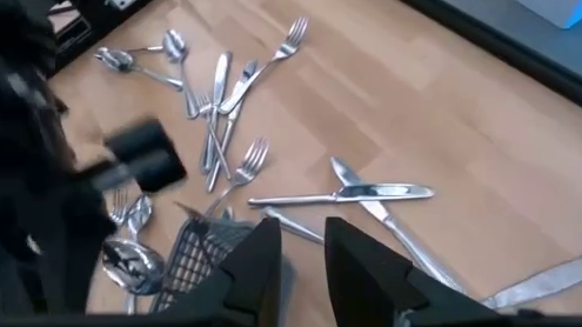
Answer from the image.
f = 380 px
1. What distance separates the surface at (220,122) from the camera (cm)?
55.9
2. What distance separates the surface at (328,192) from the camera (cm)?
47.8
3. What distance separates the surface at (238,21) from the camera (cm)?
64.4
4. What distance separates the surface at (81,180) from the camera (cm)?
20.8
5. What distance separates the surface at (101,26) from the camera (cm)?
69.7
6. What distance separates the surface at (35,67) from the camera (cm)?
27.6
